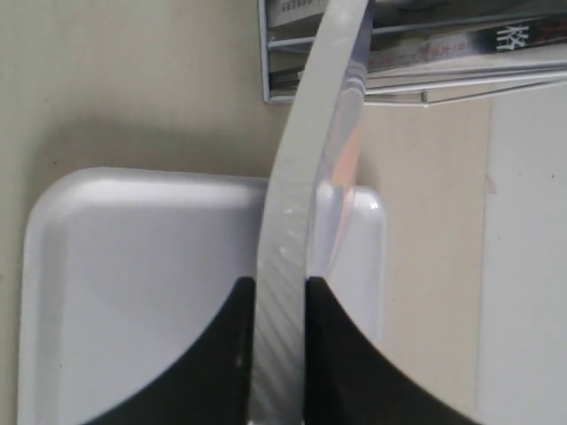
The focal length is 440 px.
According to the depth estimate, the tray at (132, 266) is 23.4 centimetres from the camera.
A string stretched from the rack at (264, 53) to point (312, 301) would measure 21.8 centimetres.
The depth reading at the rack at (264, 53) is 28.5 centimetres.
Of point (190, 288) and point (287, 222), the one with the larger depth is point (190, 288).
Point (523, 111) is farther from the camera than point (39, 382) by 26.4 centimetres.
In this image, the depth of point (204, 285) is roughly 26.1 centimetres.
